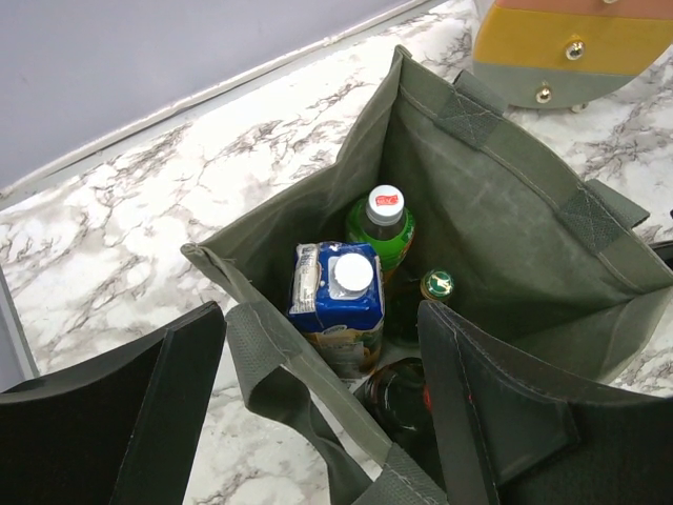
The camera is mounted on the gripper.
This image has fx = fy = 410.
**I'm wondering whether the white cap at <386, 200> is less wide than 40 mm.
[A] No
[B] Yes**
B

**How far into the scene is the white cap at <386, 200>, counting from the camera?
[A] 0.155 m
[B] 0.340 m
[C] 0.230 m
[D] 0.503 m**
B

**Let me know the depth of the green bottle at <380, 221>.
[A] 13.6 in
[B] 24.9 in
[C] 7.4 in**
A

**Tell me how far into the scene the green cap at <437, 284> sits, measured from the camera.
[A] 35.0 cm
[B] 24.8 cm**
A

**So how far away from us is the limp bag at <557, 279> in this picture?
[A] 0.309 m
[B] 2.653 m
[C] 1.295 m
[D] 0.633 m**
A

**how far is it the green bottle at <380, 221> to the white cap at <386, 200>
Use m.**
0.018 m

